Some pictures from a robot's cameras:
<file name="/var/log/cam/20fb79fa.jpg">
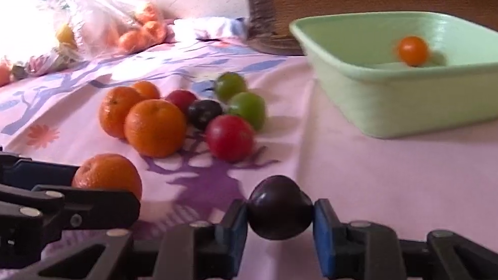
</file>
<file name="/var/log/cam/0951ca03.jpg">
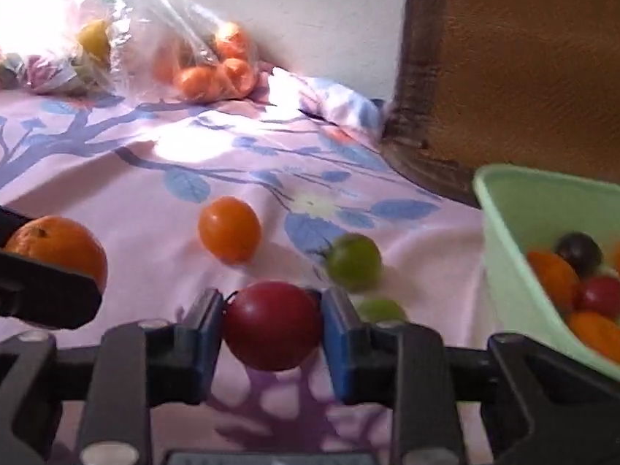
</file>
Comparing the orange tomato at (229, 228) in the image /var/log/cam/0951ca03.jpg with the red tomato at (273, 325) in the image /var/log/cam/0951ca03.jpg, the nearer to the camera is the red tomato.
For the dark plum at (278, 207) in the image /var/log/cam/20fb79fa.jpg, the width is 0.9 inches.
